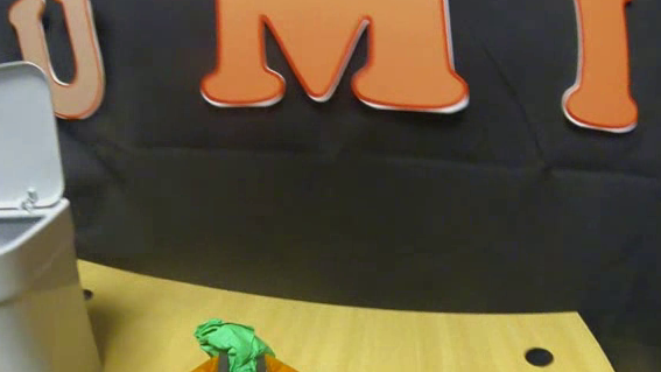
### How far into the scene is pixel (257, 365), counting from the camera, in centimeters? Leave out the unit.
13

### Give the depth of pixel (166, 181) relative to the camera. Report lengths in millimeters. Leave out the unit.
559

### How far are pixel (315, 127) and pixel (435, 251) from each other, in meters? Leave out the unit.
0.28

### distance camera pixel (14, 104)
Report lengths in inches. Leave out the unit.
12

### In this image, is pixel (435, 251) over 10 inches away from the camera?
yep

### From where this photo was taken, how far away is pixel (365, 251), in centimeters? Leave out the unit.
57

